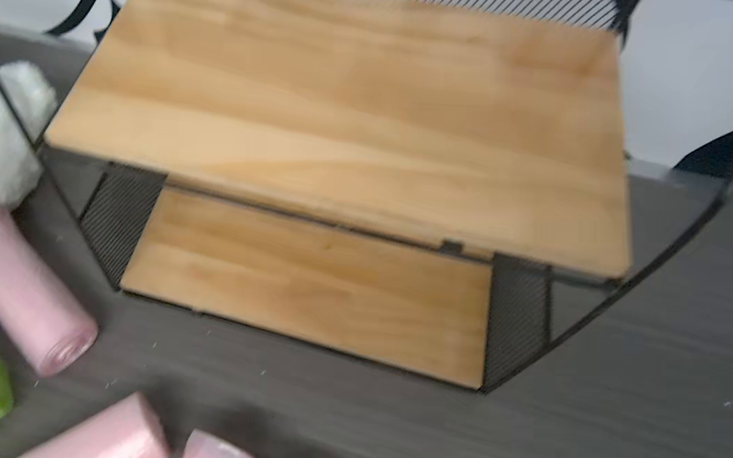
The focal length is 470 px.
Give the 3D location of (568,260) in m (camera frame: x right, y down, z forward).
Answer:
(0.082, 0.014, 0.220)

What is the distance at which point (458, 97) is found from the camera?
10.29 inches

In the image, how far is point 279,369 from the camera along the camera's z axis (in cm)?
33.7

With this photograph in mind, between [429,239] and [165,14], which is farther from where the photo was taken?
[165,14]

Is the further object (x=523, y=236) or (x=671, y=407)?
(x=671, y=407)

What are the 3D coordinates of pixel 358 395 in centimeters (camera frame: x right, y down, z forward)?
(-0.7, 11.5, 33.8)

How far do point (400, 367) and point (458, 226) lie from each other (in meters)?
0.159

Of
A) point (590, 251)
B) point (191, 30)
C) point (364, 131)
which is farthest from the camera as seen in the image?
point (191, 30)

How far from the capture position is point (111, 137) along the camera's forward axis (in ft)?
0.730

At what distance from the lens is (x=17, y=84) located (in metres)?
0.343

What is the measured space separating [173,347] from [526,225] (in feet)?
0.842

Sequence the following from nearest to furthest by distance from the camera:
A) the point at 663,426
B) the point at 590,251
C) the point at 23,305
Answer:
the point at 590,251 → the point at 23,305 → the point at 663,426

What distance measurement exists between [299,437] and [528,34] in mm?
269

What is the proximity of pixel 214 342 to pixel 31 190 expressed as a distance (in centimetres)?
23.0

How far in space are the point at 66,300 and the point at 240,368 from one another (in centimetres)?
13.7

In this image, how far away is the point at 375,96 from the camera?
0.840 ft

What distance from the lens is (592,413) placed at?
36.1 cm

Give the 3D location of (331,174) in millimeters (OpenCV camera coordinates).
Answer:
(-19, -23, 228)

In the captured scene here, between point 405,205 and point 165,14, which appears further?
point 165,14

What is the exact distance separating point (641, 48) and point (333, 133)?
1.101 feet

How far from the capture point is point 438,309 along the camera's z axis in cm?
36.6

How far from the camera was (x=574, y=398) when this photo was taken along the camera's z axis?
364mm

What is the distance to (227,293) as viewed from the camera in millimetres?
348
